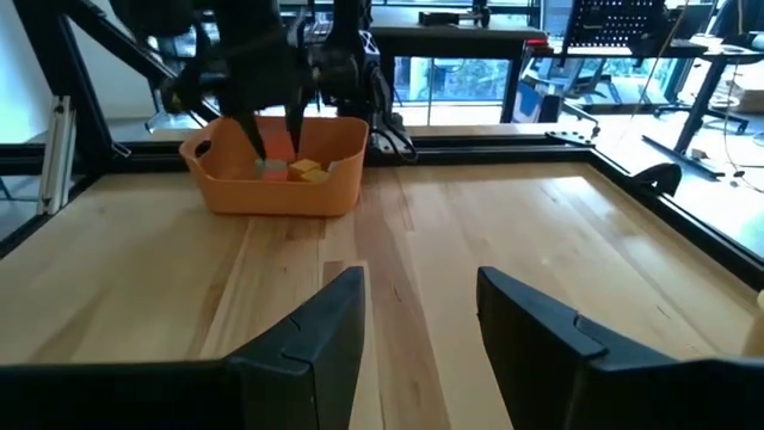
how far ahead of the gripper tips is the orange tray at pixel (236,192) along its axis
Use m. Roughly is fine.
0.31 meters ahead.
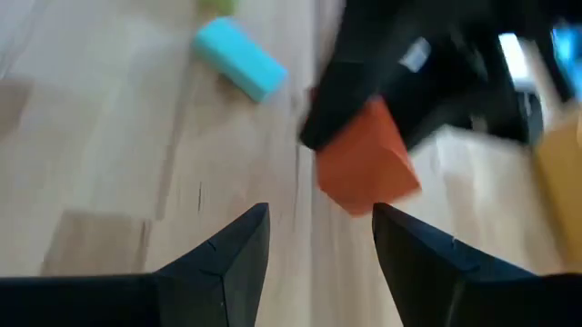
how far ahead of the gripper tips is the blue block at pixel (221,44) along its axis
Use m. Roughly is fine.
0.12 meters ahead.
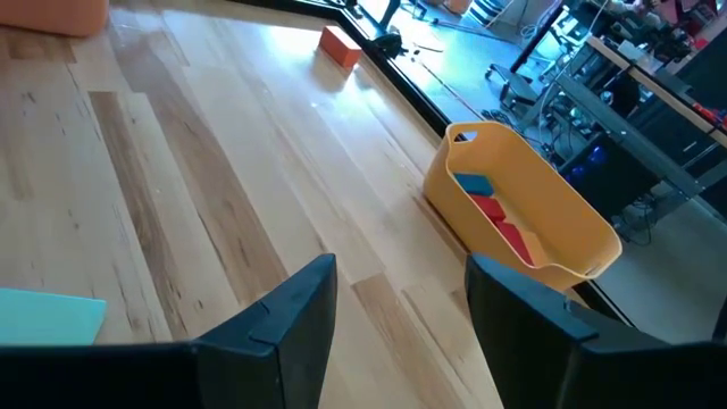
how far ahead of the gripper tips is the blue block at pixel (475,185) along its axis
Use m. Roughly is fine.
0.35 meters ahead.
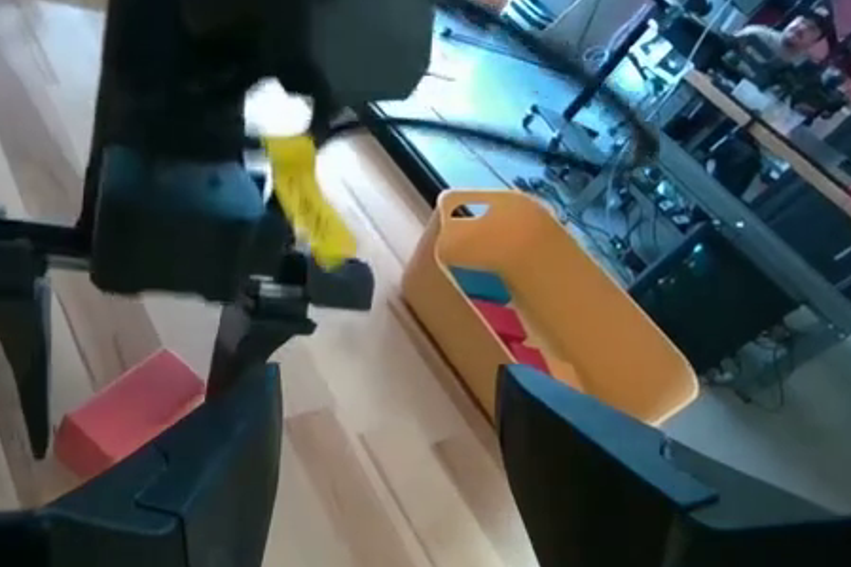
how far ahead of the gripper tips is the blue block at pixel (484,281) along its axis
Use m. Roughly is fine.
0.38 meters ahead.
